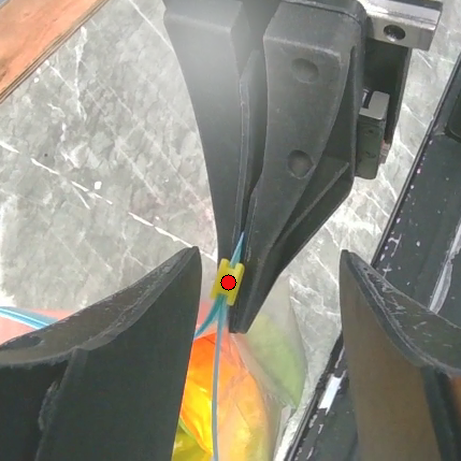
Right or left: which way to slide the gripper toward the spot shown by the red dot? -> Left.
